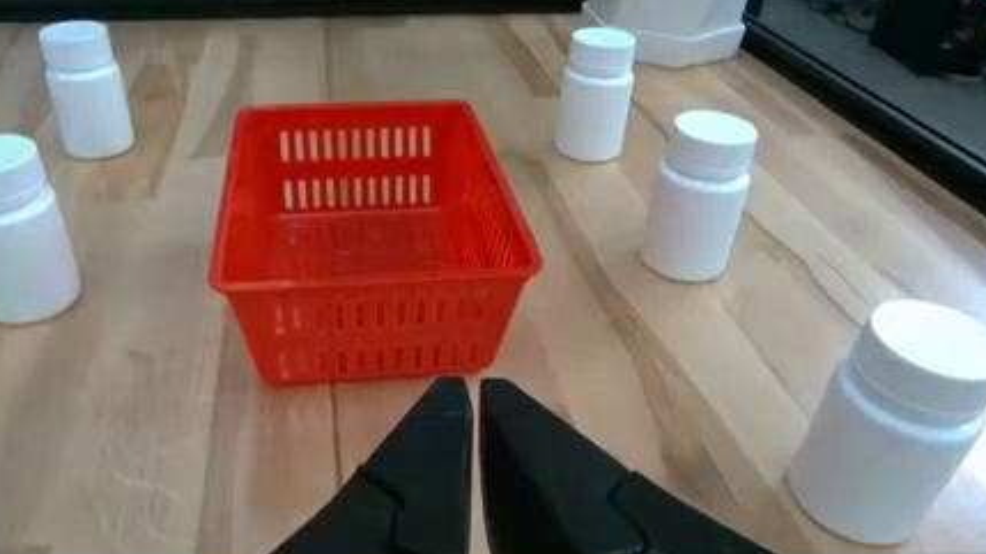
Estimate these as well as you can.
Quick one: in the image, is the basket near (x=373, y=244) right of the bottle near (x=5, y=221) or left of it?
right
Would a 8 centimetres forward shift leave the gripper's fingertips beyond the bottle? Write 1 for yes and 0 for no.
0
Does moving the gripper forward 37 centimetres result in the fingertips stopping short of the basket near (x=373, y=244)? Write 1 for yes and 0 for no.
0
